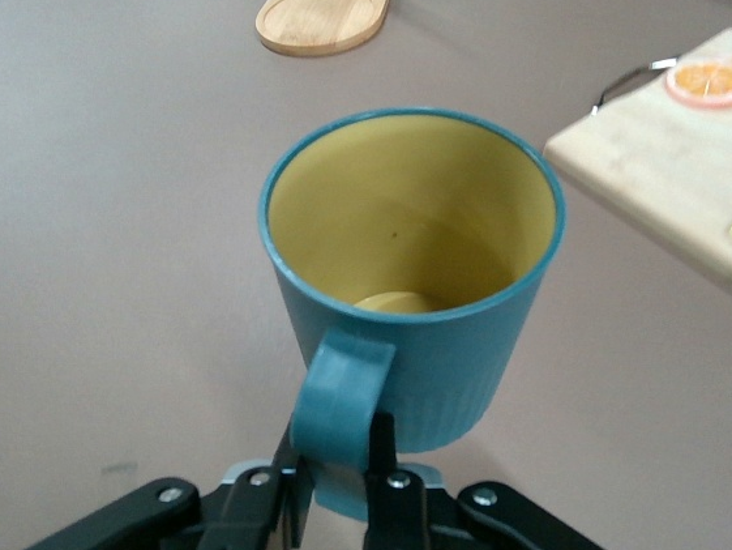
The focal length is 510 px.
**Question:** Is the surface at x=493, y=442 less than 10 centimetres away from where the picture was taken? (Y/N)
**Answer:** N

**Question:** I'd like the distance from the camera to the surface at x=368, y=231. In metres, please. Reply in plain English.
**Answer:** From the viewpoint of this photo, the surface at x=368, y=231 is 0.187 metres away.

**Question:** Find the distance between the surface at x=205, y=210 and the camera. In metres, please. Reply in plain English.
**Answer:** The surface at x=205, y=210 lies at roughly 0.391 metres from the camera.

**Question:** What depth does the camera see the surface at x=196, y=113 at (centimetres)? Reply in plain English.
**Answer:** The surface at x=196, y=113 sits 47.0 centimetres from the camera.

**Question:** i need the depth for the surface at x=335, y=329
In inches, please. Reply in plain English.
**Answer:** The camera sees the surface at x=335, y=329 at a depth of 5.0 inches.

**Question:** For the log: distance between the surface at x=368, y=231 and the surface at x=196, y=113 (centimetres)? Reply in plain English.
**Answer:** distance from the surface at x=368, y=231 to the surface at x=196, y=113 is roughly 35.1 centimetres

